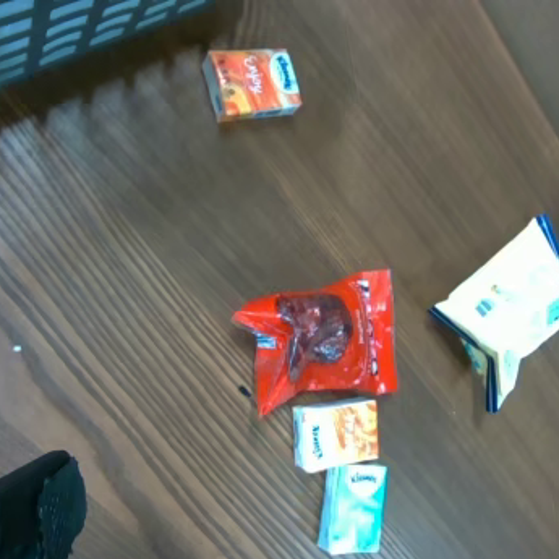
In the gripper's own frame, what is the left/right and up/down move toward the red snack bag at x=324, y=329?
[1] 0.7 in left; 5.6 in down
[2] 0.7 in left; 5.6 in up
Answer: [1] 0.7 in left; 5.6 in down
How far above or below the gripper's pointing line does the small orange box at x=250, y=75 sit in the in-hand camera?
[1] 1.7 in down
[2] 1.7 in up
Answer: [2] 1.7 in up
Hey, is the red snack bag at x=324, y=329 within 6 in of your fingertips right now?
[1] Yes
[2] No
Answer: [2] No
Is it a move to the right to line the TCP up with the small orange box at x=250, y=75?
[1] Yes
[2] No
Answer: [2] No
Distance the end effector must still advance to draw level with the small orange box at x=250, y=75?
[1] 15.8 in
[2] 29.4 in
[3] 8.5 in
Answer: [1] 15.8 in
